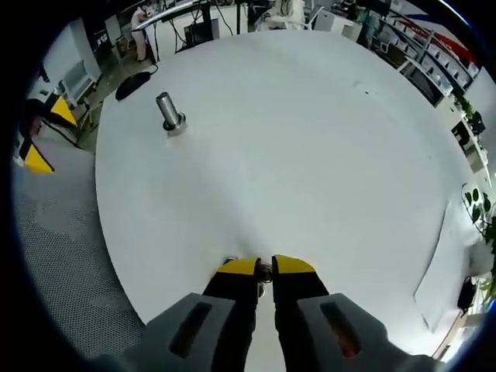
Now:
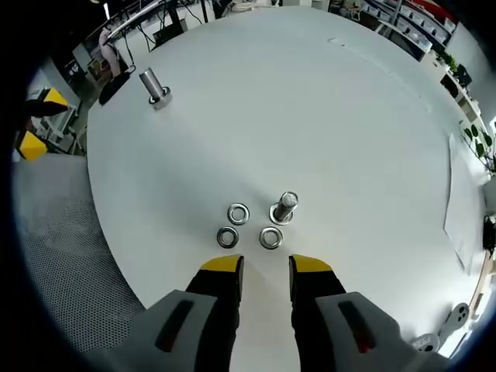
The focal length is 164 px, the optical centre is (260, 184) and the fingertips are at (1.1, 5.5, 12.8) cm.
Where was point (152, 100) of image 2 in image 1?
[166, 125]
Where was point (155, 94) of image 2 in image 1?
[170, 121]
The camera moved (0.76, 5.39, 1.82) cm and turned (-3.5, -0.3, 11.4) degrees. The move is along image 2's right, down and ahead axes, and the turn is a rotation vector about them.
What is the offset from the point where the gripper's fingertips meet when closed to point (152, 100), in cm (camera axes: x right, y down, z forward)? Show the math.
In image 1: (166, 125)
Lens distortion: too large to triangulate
Depth ~ 17.9 cm
Right of the camera ~ -15.9 cm
Down from the camera ~ -12.4 cm
From the fingertips = (right, down, depth) - fingertips = (-15.9, -12.4, 17.9) - (1.1, 5.5, 12.8) = (-17.0, -17.9, 5.1) cm
Between the fingers? no
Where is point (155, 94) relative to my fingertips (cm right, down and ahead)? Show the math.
In image 1: (170, 121)
Lens distortion: too large to triangulate
Depth ~ 16.9 cm
Right of the camera ~ -14.7 cm
Down from the camera ~ -12.7 cm
From the fingertips = (right, down, depth) - fingertips = (-14.7, -12.7, 16.9) - (1.1, 5.5, 12.8) = (-15.8, -18.2, 4.1) cm
Between the fingers? no
